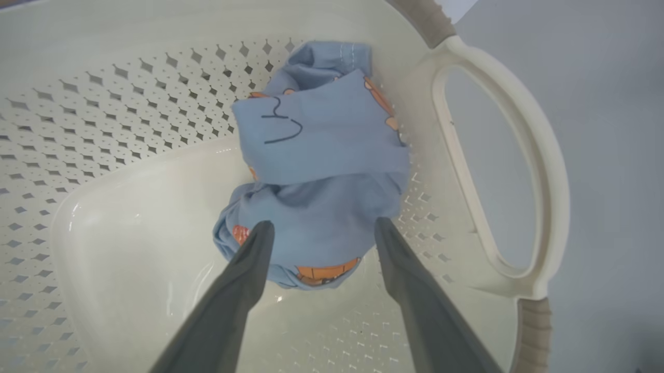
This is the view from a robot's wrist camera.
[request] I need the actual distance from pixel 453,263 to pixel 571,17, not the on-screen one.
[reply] 15.2 inches
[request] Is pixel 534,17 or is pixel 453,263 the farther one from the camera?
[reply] Pixel 534,17
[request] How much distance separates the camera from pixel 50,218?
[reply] 6.5 inches
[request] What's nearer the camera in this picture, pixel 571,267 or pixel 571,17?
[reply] Pixel 571,267
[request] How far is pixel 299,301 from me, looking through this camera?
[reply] 8.6 inches
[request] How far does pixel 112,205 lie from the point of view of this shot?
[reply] 7.6 inches
